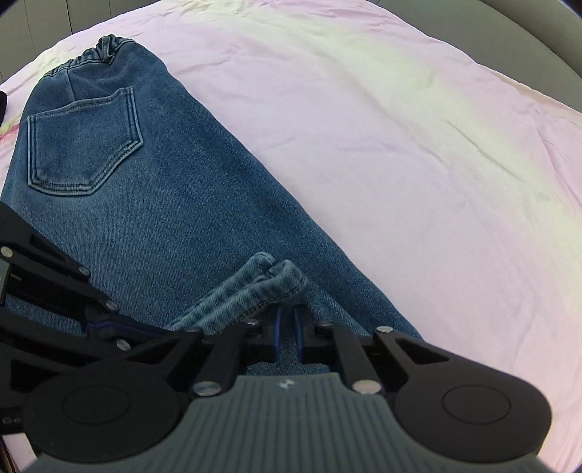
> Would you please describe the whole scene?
A dark blue denim garment lies partly folded on a pale, softly coloured cloth. Black gripper parts cover the bottom and left edge of the view, in front of part of the denim. Grey areas show in the top corners beyond the cloth.
> Is it the case that the hems located at x=254, y=287 is closer to the camera than the spot at x=345, y=339? Yes or no?
No
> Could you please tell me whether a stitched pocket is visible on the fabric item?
Yes, a stitched pocket is visible near the upper left.
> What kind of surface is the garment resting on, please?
It is resting on a smooth, pale cloth with soft pink and yellowish tints.
